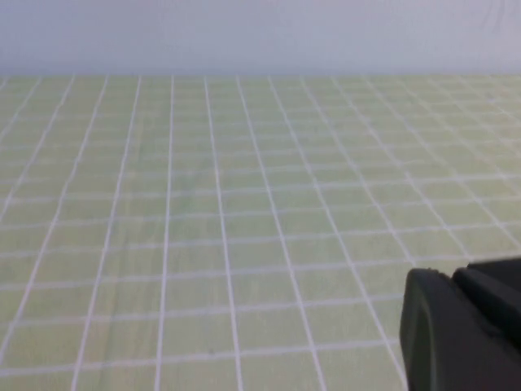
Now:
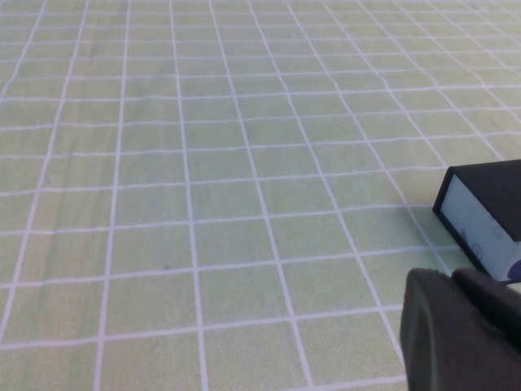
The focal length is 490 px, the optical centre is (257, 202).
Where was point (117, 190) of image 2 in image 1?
[166, 279]
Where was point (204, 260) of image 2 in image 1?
[245, 345]
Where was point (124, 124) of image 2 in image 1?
[171, 217]
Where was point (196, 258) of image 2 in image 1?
[238, 344]
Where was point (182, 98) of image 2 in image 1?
[221, 192]
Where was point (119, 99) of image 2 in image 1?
[166, 194]
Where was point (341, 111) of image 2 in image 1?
[366, 201]
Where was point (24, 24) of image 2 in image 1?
[81, 126]
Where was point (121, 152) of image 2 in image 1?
[169, 244]
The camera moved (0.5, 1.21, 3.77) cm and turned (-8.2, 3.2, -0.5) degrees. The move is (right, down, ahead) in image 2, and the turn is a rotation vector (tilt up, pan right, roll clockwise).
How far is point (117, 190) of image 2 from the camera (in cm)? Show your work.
Same point in image 1: (166, 279)
Lens distortion: small
With the camera's turn undone = (166, 279) rotated by (8.2, -3.2, 0.5) degrees = (138, 208)
Disparity in x = 138 − 117 = 21 px
Pixels from centre = 138 − 257 = -119 px
Depth = (focal length × move right − pixels from centre × move ahead) ÷ disparity = (490 × 0.5 − (-119) × 3.77) ÷ 21 = (245 − (-448.63)) ÷ 21 = 693.63 ÷ 21 = 33.0 cm
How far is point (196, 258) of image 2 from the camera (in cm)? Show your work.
Same point in image 1: (238, 344)
Lens distortion: small
With the camera's turn undone = (238, 344) rotated by (8.2, -3.2, 0.5) degrees = (211, 271)
Disparity in x = 211 − 196 = 15 px
Pixels from centre = 211 − 257 = -46 px
Depth = (focal length × move right − pixels from centre × move ahead) ÷ disparity = (490 × 0.5 − (-46) × 3.77) ÷ 15 = (245 − (-173.42)) ÷ 15 = 418.42 ÷ 15 = 27.9 cm
